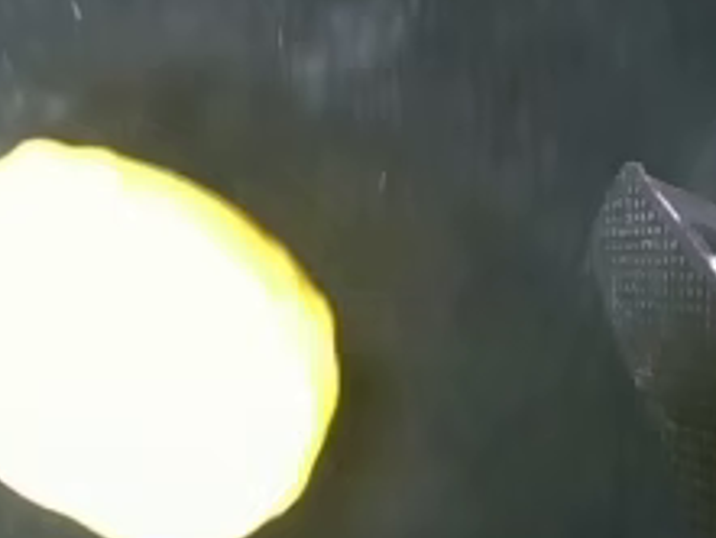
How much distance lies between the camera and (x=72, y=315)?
170 mm

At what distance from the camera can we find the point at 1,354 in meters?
0.17

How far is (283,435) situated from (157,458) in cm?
2.1

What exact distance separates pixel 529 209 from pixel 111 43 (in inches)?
3.48

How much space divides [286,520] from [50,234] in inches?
3.50

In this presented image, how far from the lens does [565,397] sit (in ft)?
0.75

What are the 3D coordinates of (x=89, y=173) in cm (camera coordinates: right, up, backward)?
(-4.5, 1.6, -17.3)

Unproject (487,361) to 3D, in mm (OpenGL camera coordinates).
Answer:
(25, -19, -224)

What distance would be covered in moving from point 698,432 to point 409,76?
4.36 inches

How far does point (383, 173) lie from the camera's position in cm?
21.3

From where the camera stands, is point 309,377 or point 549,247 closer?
point 309,377

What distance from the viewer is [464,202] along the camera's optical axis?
0.22 m

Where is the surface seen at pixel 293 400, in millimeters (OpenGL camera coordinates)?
(-11, -21, -170)

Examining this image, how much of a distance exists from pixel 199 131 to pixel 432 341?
6.4cm

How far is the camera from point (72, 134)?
7.98 inches

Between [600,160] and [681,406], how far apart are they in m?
0.11

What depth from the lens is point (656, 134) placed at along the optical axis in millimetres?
219

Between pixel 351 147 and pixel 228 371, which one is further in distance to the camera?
pixel 351 147

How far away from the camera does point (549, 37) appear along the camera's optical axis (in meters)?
0.21

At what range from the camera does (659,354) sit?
0.12 m
